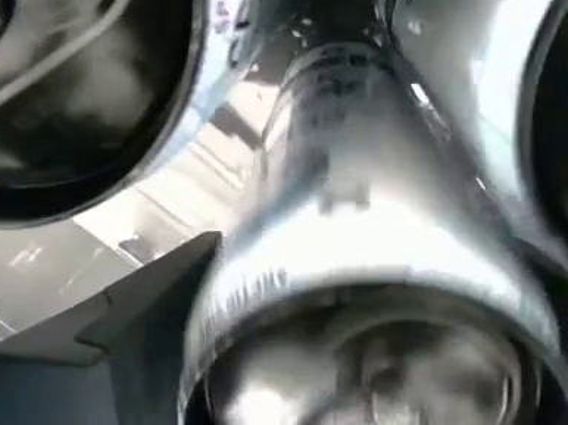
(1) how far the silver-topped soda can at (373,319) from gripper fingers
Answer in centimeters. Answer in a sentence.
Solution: The distance separating the silver-topped soda can at (373,319) from the fingertips is 4.4 centimeters.
